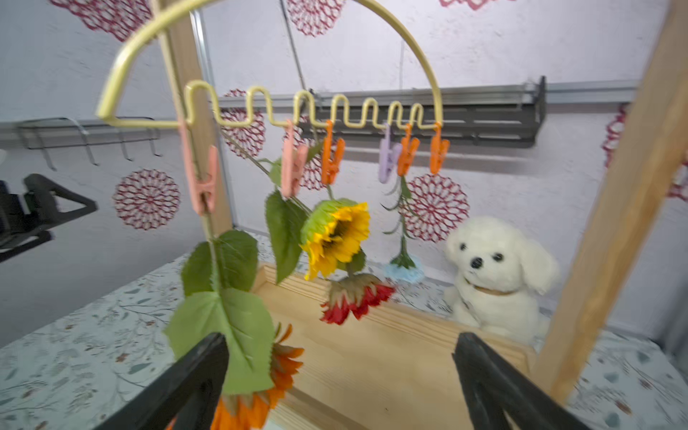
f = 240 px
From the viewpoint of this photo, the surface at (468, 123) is 49 cm away.
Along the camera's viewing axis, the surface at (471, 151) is 55 cm out.
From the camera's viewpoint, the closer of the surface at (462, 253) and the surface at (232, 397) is the surface at (232, 397).
